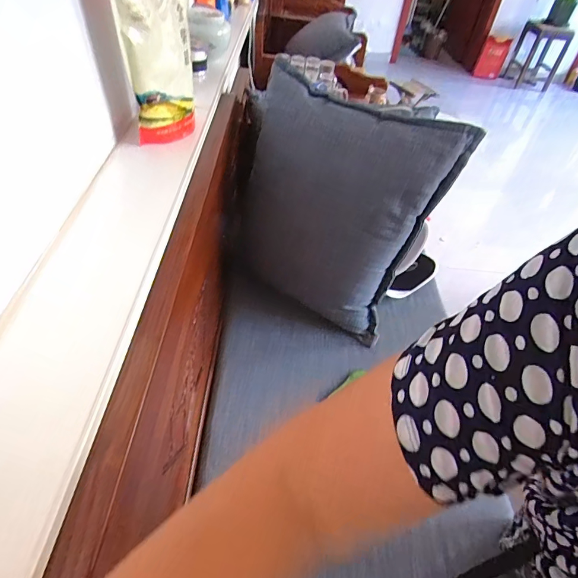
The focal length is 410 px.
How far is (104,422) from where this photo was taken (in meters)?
0.368

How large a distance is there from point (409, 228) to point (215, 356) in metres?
0.523

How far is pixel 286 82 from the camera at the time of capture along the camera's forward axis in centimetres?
88.1

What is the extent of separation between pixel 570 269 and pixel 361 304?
31.24 inches

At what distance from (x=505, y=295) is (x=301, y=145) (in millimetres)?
710

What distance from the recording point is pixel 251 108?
1.149 metres

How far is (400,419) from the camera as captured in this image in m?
0.220

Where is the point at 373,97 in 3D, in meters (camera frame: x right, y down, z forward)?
(0.345, -0.783, 1.653)

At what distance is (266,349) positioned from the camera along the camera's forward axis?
0.974 metres

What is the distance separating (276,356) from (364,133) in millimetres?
527

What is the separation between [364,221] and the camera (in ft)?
2.744

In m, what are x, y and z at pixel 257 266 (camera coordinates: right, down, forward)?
(-0.084, -0.060, 1.073)

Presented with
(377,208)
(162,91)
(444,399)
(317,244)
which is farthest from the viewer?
(317,244)

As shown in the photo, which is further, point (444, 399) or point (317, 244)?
point (317, 244)

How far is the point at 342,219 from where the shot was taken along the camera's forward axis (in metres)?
0.866

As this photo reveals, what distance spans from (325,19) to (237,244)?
155.7cm

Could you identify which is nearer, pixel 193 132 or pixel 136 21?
pixel 136 21

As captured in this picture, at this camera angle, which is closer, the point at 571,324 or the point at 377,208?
the point at 571,324

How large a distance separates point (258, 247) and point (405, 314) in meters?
0.440

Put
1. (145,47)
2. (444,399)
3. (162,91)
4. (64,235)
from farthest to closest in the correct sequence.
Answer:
(162,91) > (145,47) > (64,235) > (444,399)

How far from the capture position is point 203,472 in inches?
29.85

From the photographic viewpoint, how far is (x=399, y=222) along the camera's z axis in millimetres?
832

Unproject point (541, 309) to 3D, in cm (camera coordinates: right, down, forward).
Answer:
(11.7, 1.0, 18.8)
